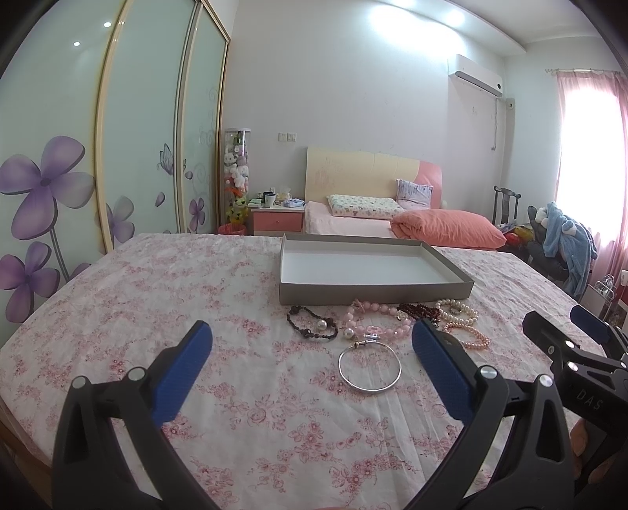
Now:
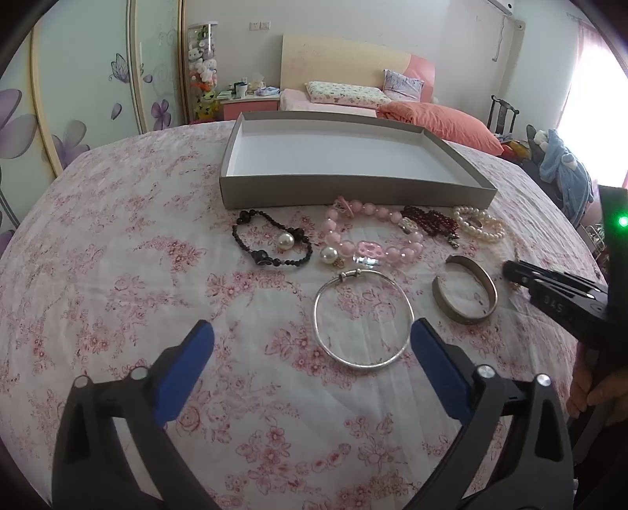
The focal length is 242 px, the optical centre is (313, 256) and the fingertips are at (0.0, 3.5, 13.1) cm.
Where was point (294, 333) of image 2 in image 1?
[327, 373]
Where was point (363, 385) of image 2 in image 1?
[369, 401]
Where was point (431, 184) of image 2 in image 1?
[423, 286]
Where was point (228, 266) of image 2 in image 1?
[286, 338]
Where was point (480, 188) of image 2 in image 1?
[462, 283]
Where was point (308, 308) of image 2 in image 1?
[335, 361]
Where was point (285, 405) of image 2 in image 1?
[321, 409]
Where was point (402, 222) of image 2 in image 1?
[397, 314]
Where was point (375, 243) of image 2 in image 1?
[378, 327]
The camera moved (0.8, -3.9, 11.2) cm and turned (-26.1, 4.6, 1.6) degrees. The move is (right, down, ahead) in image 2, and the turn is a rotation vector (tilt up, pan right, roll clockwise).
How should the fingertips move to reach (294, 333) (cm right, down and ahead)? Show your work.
Match in image 1: (327, 373)
Lens distortion: too large to triangulate
Depth ≈ 14.1 cm
Right of the camera ≈ -1.1 cm
Down from the camera ≈ 4.7 cm
From the fingertips = (right, down, depth) − fingertips = (-1.1, 4.7, 14.1) − (0.0, 3.5, 13.1) = (-1.1, 1.2, 1.0) cm
Is that point where the fingertips would close? maybe
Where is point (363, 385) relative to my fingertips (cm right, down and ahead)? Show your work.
Match in image 1: (369, 401)
Lens distortion: too large to triangulate
Depth ≈ 12.3 cm
Right of the camera ≈ 2.9 cm
Down from the camera ≈ 7.5 cm
From the fingertips = (right, down, depth) − fingertips = (2.9, 7.5, 12.3) − (0.0, 3.5, 13.1) = (2.9, 4.0, -0.8) cm
Is that point where the fingertips would close? no
